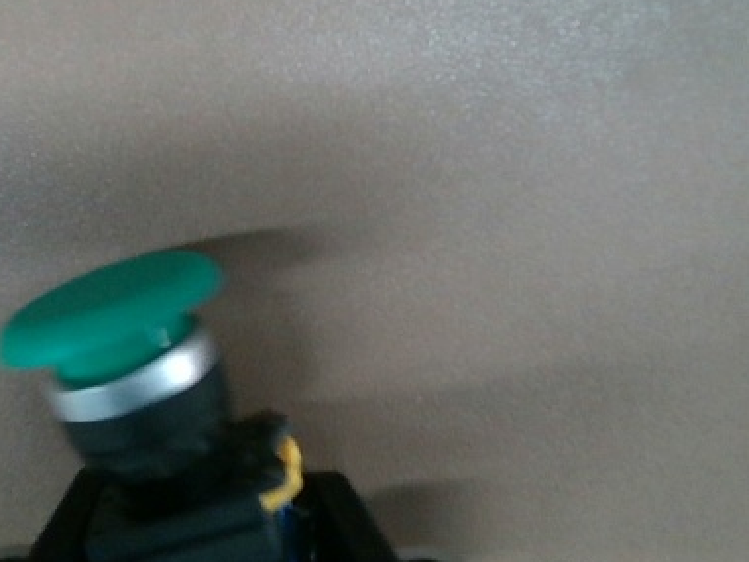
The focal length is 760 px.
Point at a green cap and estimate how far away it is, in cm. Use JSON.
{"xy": [109, 309], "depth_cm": 12.2}
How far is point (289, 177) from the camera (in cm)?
14.3
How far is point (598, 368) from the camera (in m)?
0.14
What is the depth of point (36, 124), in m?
0.14
